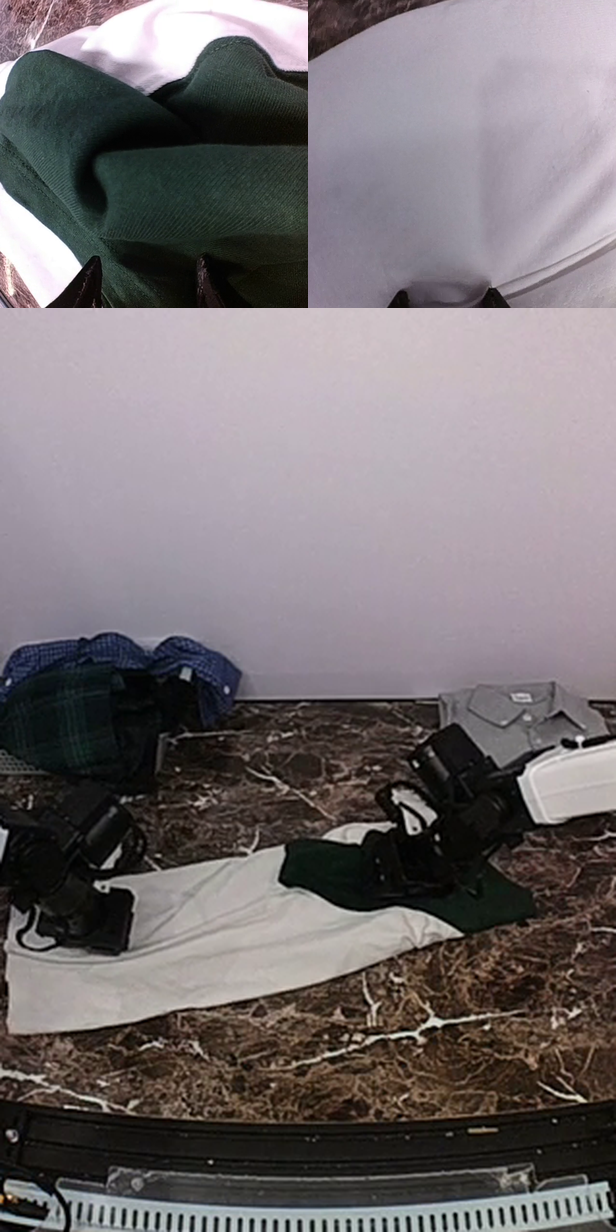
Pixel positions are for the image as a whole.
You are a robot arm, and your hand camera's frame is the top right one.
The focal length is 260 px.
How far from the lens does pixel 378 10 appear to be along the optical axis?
0.268 feet

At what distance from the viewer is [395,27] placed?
8.1 cm

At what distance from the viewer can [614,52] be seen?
88 mm

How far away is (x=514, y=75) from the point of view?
8.5cm

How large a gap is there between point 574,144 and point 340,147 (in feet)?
0.27

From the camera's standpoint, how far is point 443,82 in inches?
3.25

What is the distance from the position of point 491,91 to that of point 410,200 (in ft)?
0.15

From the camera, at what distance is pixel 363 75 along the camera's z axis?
80 millimetres

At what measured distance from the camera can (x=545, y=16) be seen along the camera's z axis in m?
0.08

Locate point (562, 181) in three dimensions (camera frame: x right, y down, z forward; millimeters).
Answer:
(37, 10, 89)

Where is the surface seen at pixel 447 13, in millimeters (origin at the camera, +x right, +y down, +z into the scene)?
(-4, -49, 82)

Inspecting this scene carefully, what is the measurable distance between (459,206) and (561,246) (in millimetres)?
43

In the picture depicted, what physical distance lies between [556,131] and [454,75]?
0.131 ft

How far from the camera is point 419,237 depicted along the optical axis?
0.280ft
